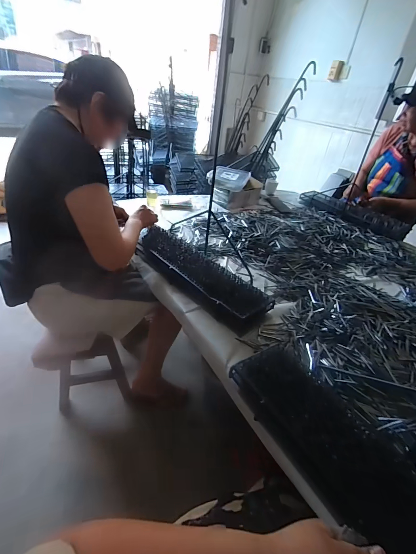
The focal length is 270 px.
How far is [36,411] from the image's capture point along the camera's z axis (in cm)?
99.7

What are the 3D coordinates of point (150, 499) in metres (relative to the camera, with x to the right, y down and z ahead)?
(-0.175, 0.680, 0.835)

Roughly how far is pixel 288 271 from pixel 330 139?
1.861 metres

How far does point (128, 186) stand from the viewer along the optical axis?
5.696 ft

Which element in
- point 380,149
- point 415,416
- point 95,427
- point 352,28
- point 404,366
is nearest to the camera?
point 415,416

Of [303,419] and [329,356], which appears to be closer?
[303,419]

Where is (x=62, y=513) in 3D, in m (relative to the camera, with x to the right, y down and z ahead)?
(-0.429, 0.694, 0.798)

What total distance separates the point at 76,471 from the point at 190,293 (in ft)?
2.253

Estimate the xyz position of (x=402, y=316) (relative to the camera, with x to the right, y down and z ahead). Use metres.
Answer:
(0.608, 0.124, 0.859)

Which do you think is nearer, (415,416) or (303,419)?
(303,419)

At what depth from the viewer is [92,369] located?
109.8 cm

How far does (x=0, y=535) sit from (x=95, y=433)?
318 millimetres

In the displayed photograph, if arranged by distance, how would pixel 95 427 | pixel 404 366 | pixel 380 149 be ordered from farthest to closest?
pixel 380 149, pixel 95 427, pixel 404 366

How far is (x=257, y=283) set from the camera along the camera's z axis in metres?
0.966

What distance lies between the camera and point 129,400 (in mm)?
1032

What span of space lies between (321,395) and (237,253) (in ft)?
2.196

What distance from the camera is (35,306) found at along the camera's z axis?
0.784 metres

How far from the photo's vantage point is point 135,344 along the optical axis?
126.0 cm

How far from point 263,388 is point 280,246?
2.218ft

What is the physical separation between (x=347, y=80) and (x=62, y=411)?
8.950 feet

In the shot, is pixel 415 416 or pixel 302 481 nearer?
pixel 302 481

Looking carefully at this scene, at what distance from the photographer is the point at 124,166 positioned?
1817 mm

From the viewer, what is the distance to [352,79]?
199.5 cm
